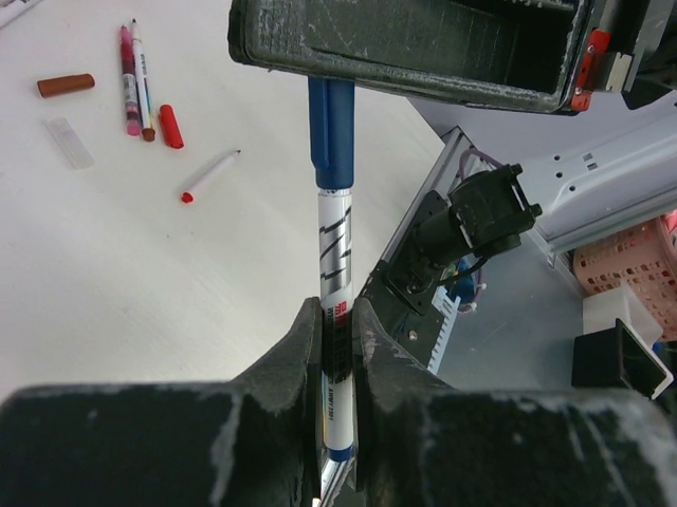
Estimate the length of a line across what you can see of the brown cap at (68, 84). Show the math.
True size: about 4.0 cm
Opposite edges: (39, 90), (93, 79)
Apparent size = sqrt((93 - 39)^2 + (90 - 79)^2) = 55 px
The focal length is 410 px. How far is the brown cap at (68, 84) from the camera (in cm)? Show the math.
Depth = focal length * true size / apparent size = 410 * 4.0 / 55 = 29.8 cm
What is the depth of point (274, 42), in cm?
8.7
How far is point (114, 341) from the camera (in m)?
0.282
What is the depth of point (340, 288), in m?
0.123
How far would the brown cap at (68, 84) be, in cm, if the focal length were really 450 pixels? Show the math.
Depth = focal length * true size / apparent size = 450 * 4.0 / 55 = 32.7 cm
